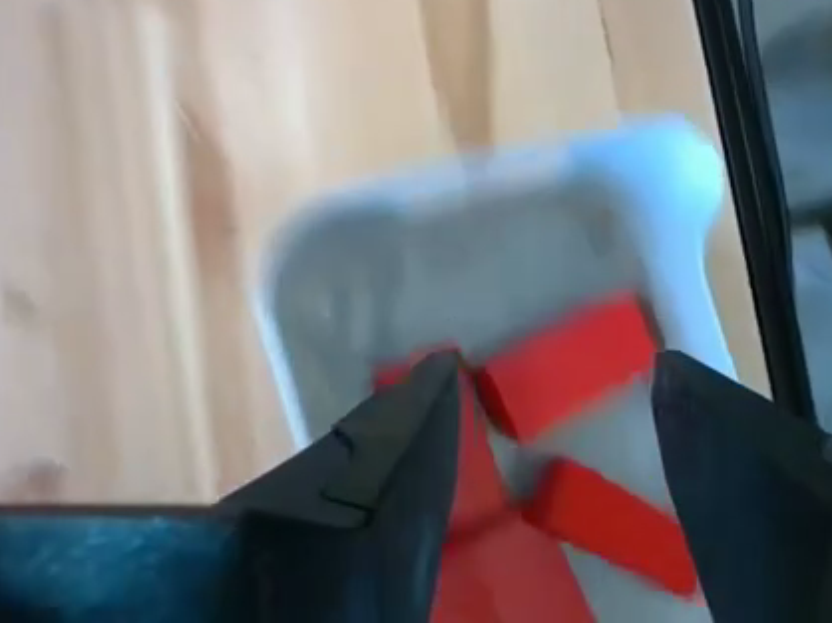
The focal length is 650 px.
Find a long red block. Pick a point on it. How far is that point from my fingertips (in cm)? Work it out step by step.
Where the fingertips would meet: pixel (569, 383), depth ~ 11.0 cm
Long red block: pixel (582, 510), depth ~ 23.4 cm
Forward = object depth - fingertip depth = 23.4 - 11.0 = 12.4 cm
Right of the fingertips ~ 1.6 cm
Down from the fingertips ~ 6.8 cm
Straight-line distance = sqrt(forward**2 + right**2 + down**2) = sqrt(12.4**2 + 1.6**2 + 6.8**2) = 14.2 cm
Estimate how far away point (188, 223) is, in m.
0.224
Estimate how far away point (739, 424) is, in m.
0.077
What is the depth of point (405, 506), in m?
0.068
